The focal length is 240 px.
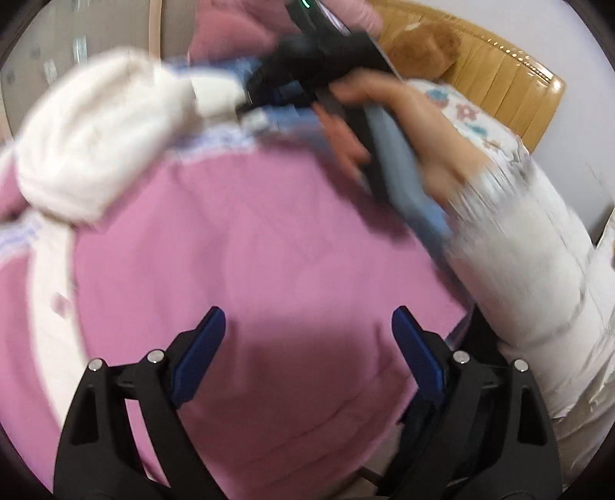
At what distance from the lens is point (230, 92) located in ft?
0.793

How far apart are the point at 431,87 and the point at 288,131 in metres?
0.900

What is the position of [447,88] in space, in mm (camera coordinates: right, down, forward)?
(644, -726, 776)

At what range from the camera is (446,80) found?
34.05 inches

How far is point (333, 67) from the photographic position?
15.5cm

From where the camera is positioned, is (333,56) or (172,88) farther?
(172,88)

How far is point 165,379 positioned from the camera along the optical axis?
61 mm

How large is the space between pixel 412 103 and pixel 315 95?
8.4 centimetres

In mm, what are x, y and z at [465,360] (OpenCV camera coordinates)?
(58, 43, 67)

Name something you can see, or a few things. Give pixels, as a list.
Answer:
- tan headboard (499, 84)

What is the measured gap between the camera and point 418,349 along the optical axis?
0.086m

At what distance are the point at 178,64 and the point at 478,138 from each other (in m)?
1.036

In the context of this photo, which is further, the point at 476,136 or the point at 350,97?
the point at 476,136

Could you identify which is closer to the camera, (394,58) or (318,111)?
(318,111)

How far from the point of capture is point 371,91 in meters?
0.140

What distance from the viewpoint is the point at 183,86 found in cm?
20.6

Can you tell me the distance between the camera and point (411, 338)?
9.3 cm

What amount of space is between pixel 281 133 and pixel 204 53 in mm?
598
